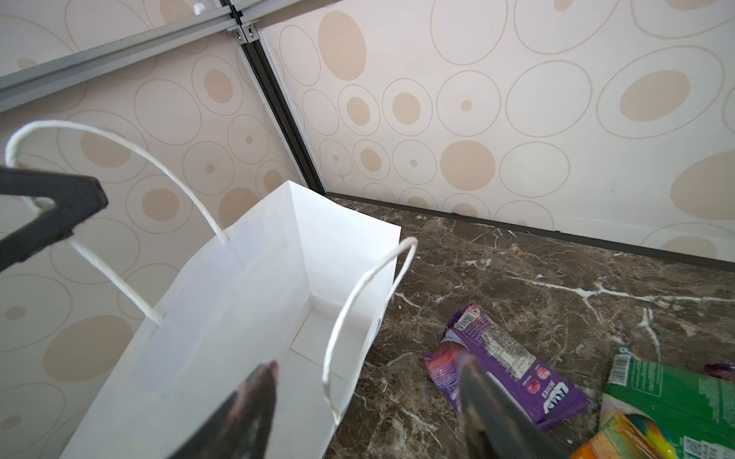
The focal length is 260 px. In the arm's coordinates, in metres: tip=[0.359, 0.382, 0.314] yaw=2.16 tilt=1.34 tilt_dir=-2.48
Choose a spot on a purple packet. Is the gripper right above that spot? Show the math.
Purple packet: pixel (504, 365)
Going straight down, the gripper lands: below the picture
Offset right in the picture ≈ 0.102 m
Offset up in the picture ≈ 0.094 m
Picture right, in the arm's axes = (cos(yaw), sin(yaw)) = (cos(2.16), sin(2.16)) = (-0.556, 0.831)
Picture up, in the arm's axes = (-sin(yaw), cos(yaw)) = (-0.831, -0.556)
Move = offset right × picture right + offset up × picture up = 0.102 × (-0.556, 0.831) + 0.094 × (-0.831, -0.556) = (-0.135, 0.032) m
New position = tip + move = (0.359, 0.382) + (-0.135, 0.032) = (0.224, 0.414) m
Length of the move = √((-0.135)² + 0.032²) = 0.139 m
Lined up (within 0.02 m)? 0.139 ≥ 0.02, so no
